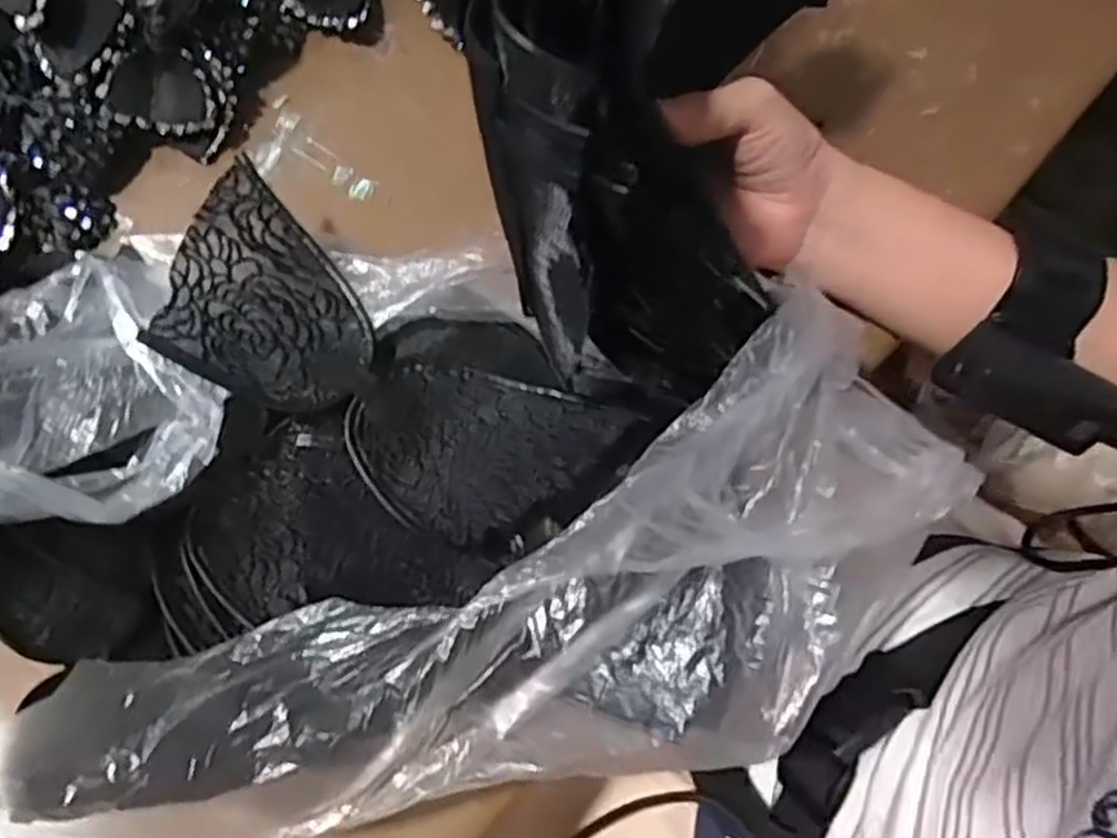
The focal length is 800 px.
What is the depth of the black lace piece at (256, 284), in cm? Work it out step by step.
Edge pixels: (177, 249), (373, 360)
True size ≈ 9.8 cm
Size in pixels = √((373 − 177)² + (360 − 249)²) = 225 px
Depth = focal length × true size ÷ size in pixels = 800 × 9.8 ÷ 225 = 34.8 cm
